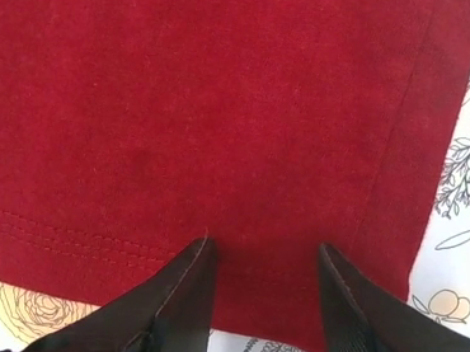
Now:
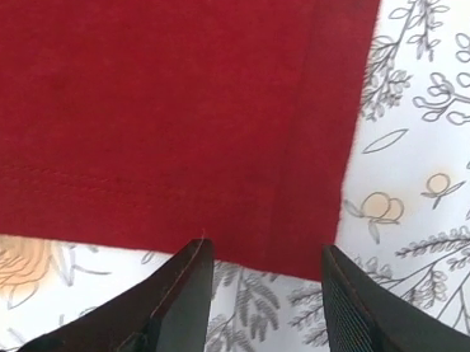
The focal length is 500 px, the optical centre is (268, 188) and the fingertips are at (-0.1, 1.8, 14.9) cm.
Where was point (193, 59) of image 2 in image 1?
[274, 144]
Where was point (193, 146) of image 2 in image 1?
[264, 227]
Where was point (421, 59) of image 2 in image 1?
out of view
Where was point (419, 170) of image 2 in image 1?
out of view
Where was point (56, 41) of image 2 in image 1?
[146, 118]
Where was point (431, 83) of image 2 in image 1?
out of view
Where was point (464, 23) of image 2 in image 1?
out of view
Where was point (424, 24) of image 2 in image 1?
out of view
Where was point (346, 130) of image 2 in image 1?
[418, 222]
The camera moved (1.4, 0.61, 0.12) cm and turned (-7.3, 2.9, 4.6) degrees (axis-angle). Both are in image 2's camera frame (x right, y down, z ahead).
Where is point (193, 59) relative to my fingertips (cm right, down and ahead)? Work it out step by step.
Match in image 1: (274, 144)
Lens distortion: small
With the camera's turn undone = (274, 144) rotated by (7.3, -2.9, -4.6) degrees = (242, 79)
Shift in x = 242 - 193 = 49 px
Pixels from centre = 242 - 268 = -26 px
Depth = (focal length · move right - pixels from centre · move ahead) / shift = (500 · 1.4 - (-26) · 0.12) / 49 = (700 - (-3.12)) / 49 = 703.12 / 49 = 14.3 cm
Right of the camera = (x - centre x) · depth / focal length = (193 - 268) · 14.3 / 500 = -2.1 cm
Down from the camera = (y - centre y) · depth / focal length = (59 - 188) · 14.3 / 500 = -3.7 cm
Offset = (right, down, depth) - fingertips = (-2.1, -3.7, 14.3) - (-0.1, 1.8, 14.9) = (-2.0, -5.5, -0.6) cm
Would closing now pinch that exact spot? no
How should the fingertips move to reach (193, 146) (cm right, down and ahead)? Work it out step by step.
Match in image 1: (264, 227)
Lens distortion: small
With the camera's turn undone = (264, 227) rotated by (7.3, -2.9, -4.6) degrees = (239, 164)
Shift in x = 239 - 193 = 46 px
Pixels from centre = 239 - 268 = -29 px
Depth = (focal length · move right - pixels from centre · move ahead) / shift = (500 · 1.4 - (-29) · 0.12) / 46 = (700 - (-3.48)) / 46 = 703.48 / 46 = 15.3 cm
Right of the camera = (x - centre x) · depth / focal length = (193 - 268) · 15.3 / 500 = -2.3 cm
Down from the camera = (y - centre y) · depth / focal length = (146 - 188) · 15.3 / 500 = -1.3 cm
Offset = (right, down, depth) - fingertips = (-2.3, -1.3, 15.3) - (-0.1, 1.8, 14.9) = (-2.2, -3.1, 0.4) cm
Would closing now pinch that exact spot? no
